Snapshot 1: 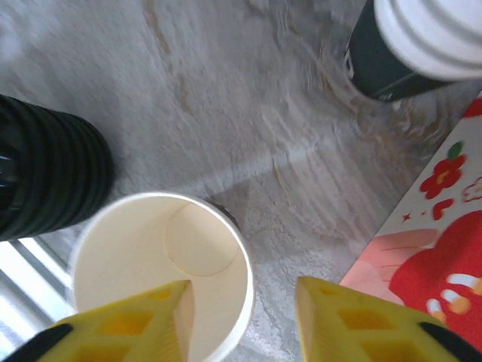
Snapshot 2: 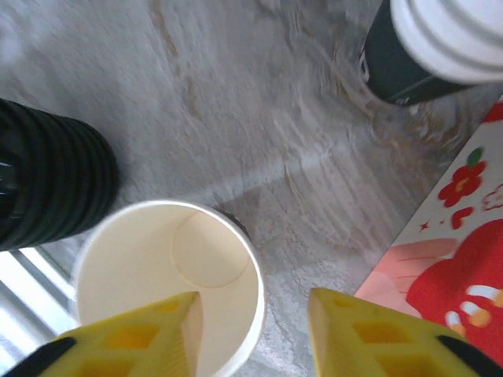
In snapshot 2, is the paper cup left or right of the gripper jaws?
Left

